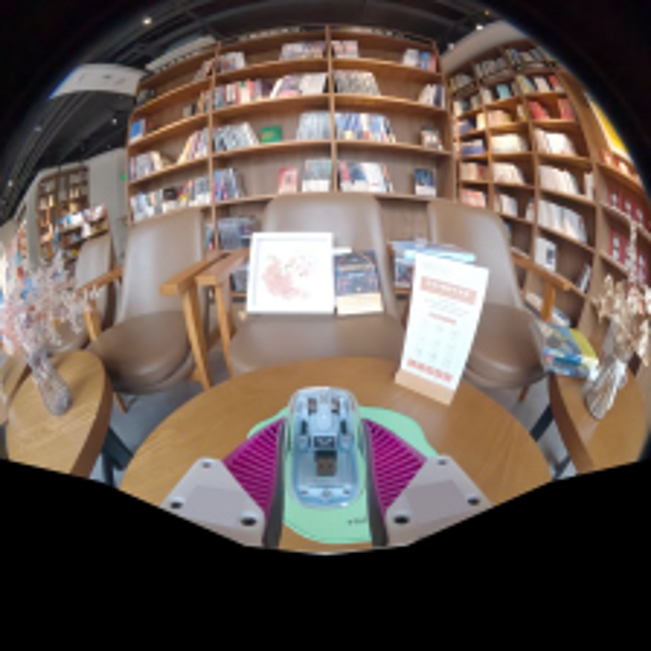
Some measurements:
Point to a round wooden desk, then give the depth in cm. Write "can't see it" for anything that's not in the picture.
[204, 417], 35 cm
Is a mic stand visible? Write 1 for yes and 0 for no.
0
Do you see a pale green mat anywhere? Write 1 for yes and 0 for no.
1
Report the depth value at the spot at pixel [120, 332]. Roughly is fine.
roughly 76 cm
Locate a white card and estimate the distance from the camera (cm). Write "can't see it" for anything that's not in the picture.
[292, 271], 86 cm
